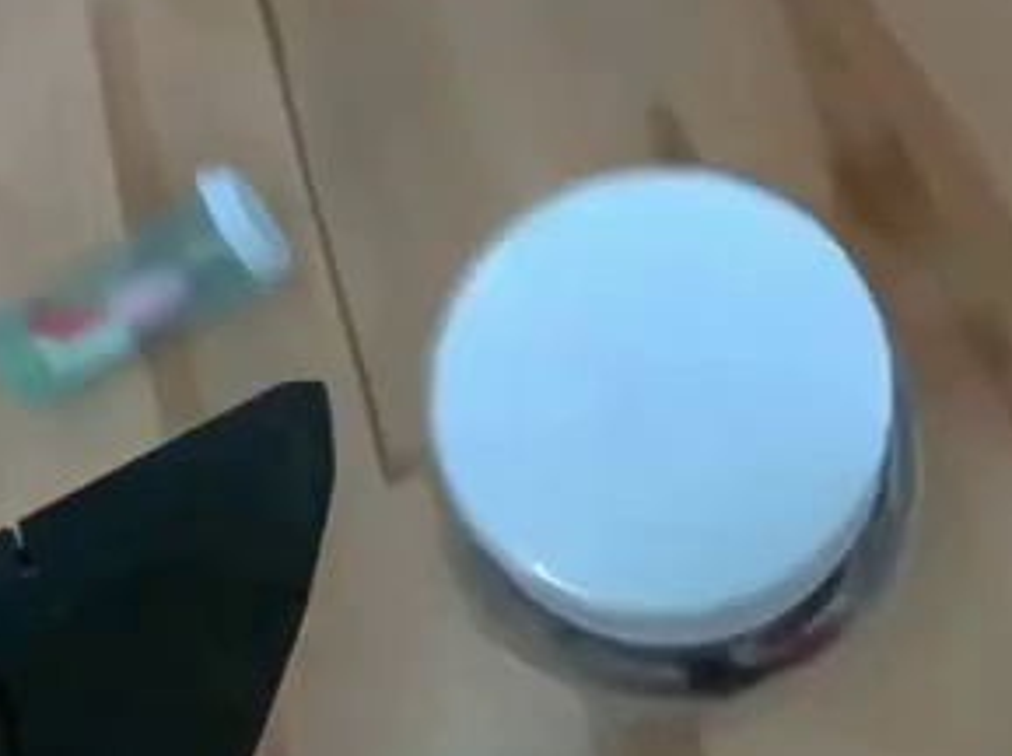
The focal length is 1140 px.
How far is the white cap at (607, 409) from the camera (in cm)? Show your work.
Actual size ≈ 5.2 cm
Edge pixels: (428, 409), (891, 409)
Size in pixels = 891 - 428 = 463 px
Depth = focal length × actual size / size in pixels = 1140 × 5.2 / 463 = 12.8 cm
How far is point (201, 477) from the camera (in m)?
0.082
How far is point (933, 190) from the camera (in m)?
0.247
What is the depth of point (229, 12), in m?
0.287
